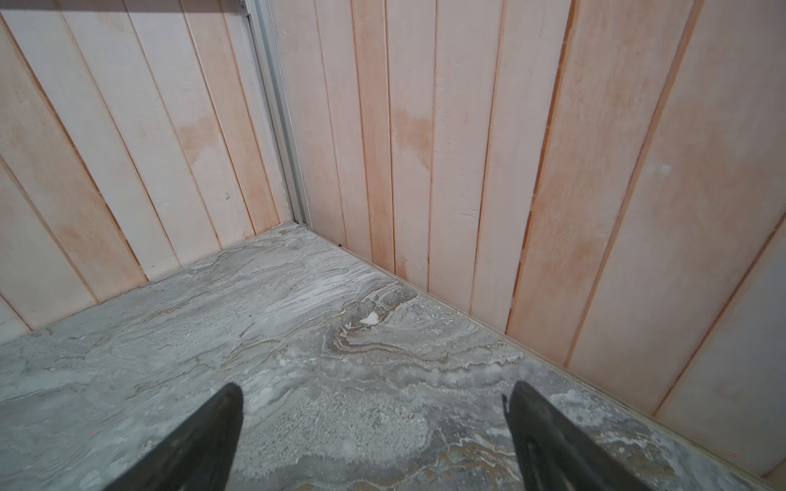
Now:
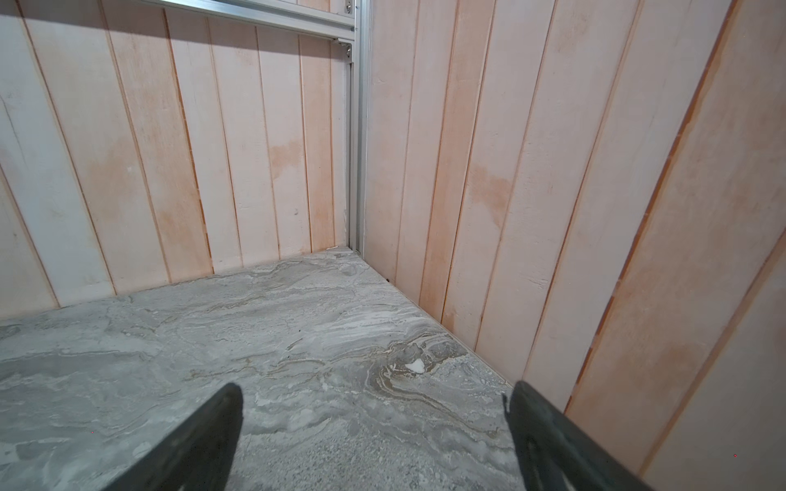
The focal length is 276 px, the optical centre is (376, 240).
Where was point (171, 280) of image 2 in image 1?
[97, 299]
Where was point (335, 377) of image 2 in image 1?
[292, 351]
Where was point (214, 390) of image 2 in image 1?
[163, 397]
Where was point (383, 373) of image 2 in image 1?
[339, 334]
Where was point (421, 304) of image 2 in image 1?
[375, 260]
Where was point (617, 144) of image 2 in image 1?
[515, 61]
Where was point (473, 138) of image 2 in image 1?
[389, 80]
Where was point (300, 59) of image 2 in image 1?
[185, 18]
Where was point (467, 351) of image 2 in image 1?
[418, 293]
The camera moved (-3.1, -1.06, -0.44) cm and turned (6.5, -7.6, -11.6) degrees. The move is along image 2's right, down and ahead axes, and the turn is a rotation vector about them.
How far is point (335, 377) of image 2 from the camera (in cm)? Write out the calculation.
Match in image 1: (292, 351)
Lens distortion: small
Corrected for the turn = (292, 351) rotated by (-6.5, 7.6, 11.6) degrees = (304, 368)
Disparity in x = 304 - 335 = -31 px
Pixels from centre = 304 - 376 = -72 px
Depth = (focal length * move right - pixels from centre * move ahead) / disparity = (276 * (-3.1) - (-72) * (-0.44)) / (-31) = (-855.6 - 31.68) / (-31) = -887.28 / (-31) = 28.6 cm
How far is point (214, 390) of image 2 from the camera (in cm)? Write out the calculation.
Match in image 1: (163, 397)
Lens distortion: small, but non-square pixels can throw off triangulation
Depth: about 27.4 cm
